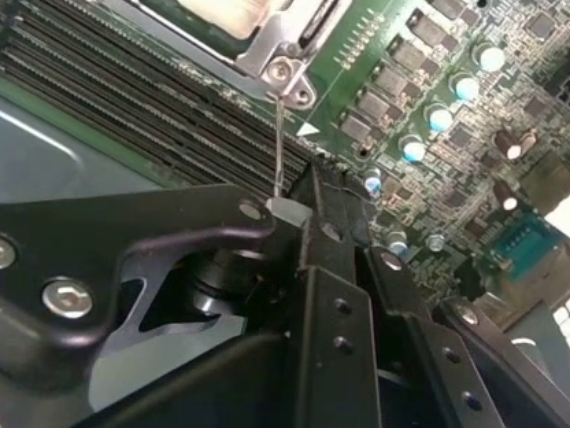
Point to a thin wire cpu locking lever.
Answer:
[278, 139]

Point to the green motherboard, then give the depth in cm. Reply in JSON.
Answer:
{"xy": [498, 76], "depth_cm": 19.3}

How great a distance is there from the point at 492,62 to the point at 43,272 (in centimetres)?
16.1

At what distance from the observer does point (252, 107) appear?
20.3cm

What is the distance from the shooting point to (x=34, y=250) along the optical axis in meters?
0.074

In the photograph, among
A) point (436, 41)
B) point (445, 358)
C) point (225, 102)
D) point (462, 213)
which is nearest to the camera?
point (445, 358)

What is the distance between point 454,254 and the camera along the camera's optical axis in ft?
0.765

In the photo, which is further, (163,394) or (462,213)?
(462,213)

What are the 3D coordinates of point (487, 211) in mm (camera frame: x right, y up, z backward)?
(83, 1, -222)

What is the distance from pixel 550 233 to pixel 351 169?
3.29 inches

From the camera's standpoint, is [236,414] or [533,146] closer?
[236,414]

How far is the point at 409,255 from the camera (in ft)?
0.769

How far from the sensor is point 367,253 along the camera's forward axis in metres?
0.125

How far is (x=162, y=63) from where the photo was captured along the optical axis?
0.642 ft

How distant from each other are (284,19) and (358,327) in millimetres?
124

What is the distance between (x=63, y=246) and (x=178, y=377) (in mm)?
25

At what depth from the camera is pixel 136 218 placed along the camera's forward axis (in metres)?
0.091

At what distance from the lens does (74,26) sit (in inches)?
7.45

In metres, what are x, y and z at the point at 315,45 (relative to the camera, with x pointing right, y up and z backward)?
(0.011, 0.057, -0.187)
